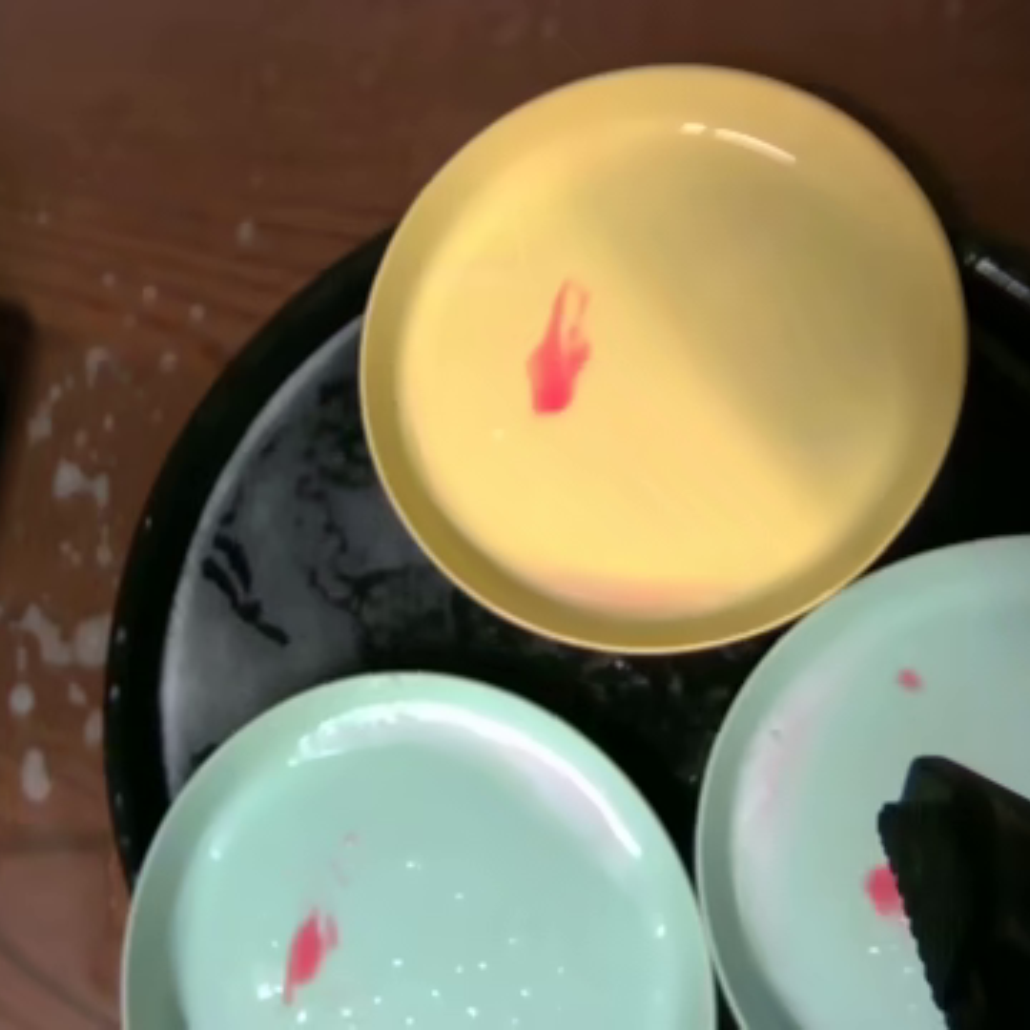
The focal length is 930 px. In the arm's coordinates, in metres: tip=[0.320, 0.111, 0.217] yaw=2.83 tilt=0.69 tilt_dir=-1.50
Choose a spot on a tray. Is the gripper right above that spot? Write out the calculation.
Tray: at (264, 599)
Spot straight below the gripper: (604, 752)
Gap right in the image ≈ -0.125 m
Gap up in the image ≈ 0.052 m
Image right, in the arm's axes = (cos(yaw), sin(yaw)) = (cos(2.83), sin(2.83)) = (-0.952, 0.307)
Image up, in the arm's axes = (-sin(yaw), cos(yaw)) = (-0.307, -0.952)
Move = gap right × image right + gap up × image up = -0.125 × (-0.952, 0.307) + 0.052 × (-0.307, -0.952) = (0.103, -0.088) m
Target = tip + move = (0.320, 0.111) + (0.103, -0.088) = (0.423, 0.023) m
Length of the move = √(0.103² + (-0.088)²) = 0.135 m
Lined up (within 0.02 m)? 0.135 ≥ 0.02, so no
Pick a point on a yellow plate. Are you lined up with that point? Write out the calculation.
Yellow plate: at (665, 361)
Spot straight below the gripper: (604, 752)
Gap right in the image ≈ 0.024 m
Gap up in the image ≈ 0.125 m
Image right, in the arm's axes = (cos(yaw), sin(yaw)) = (cos(2.83), sin(2.83)) = (-0.952, 0.307)
Image up, in the arm's axes = (-sin(yaw), cos(yaw)) = (-0.307, -0.952)
Move = gap right × image right + gap up × image up = 0.024 × (-0.952, 0.307) + 0.125 × (-0.307, -0.952) = (-0.061, -0.112) m
Target = tip + move = (0.320, 0.111) + (-0.061, -0.112) = (0.259, -0.001) m
Length of the move = √((-0.061)² + (-0.112)²) = 0.128 m
Lined up (within 0.02 m)? 0.128 ≥ 0.02, so no
